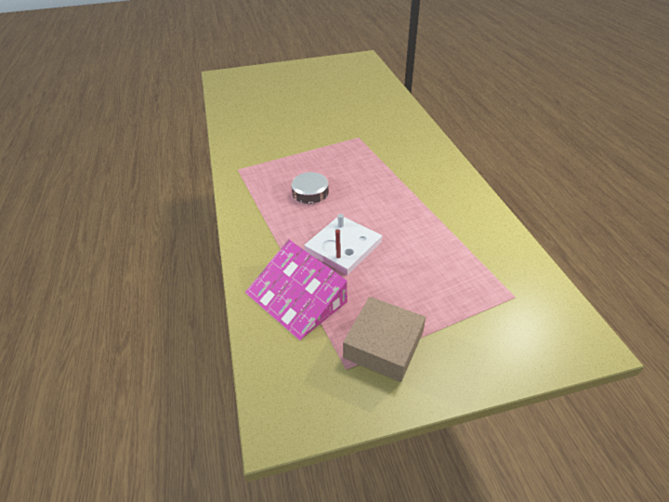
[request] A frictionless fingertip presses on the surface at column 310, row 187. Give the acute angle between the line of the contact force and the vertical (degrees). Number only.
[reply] 1
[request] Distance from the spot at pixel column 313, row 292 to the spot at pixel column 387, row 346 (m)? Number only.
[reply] 0.169
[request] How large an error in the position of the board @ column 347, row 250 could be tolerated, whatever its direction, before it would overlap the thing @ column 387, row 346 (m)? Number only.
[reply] 0.097
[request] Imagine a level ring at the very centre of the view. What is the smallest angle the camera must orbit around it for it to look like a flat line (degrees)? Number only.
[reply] 44
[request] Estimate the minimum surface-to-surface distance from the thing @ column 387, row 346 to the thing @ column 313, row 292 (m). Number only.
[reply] 0.044
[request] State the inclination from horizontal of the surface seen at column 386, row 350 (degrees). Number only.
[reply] 0
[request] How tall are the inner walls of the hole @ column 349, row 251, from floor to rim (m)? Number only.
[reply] 0.016
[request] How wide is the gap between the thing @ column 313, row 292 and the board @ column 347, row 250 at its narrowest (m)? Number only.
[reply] 0.035
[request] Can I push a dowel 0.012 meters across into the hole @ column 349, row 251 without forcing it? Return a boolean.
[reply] True
